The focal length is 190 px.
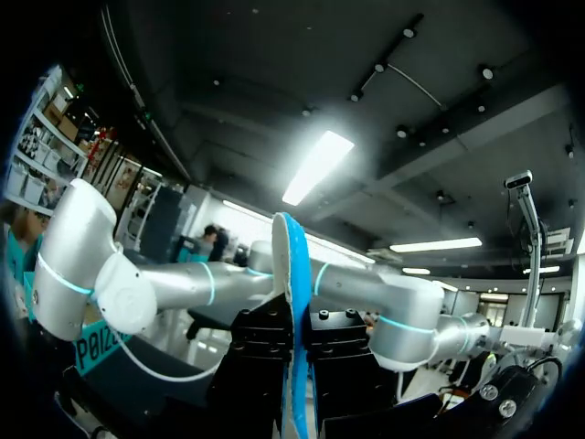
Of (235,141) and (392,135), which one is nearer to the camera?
(392,135)

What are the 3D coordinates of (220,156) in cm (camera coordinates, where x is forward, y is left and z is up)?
(356.5, 157.7, 138.5)

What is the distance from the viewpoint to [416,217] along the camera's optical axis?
302.0 cm

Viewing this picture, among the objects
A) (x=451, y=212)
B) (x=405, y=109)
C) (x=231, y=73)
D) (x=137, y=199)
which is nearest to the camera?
(x=405, y=109)

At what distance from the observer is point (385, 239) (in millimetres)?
4324

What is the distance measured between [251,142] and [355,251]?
3259 mm

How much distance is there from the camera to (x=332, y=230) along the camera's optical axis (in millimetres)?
4351

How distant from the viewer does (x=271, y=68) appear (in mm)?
1536

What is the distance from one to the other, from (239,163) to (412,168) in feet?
10.058

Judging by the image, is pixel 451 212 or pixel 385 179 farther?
pixel 451 212

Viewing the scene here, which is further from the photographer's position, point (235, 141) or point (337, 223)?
point (337, 223)

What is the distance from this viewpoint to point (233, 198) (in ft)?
13.573

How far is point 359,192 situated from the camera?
106.69 inches

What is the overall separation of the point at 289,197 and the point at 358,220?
1.676 m

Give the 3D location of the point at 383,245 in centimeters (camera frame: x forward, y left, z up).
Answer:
(433.9, -206.5, -50.5)

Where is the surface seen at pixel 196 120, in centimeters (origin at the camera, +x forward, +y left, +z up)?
(269.0, 178.7, 183.1)

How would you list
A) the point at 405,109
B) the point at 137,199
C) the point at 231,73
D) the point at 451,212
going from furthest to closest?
the point at 137,199, the point at 451,212, the point at 231,73, the point at 405,109

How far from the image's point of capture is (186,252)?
1.807 m

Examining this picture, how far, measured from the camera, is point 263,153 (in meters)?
3.053

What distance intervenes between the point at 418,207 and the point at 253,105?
282.0cm

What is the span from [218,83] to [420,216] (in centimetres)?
370.5

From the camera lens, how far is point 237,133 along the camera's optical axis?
2.761 meters

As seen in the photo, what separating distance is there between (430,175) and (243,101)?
8.993 feet
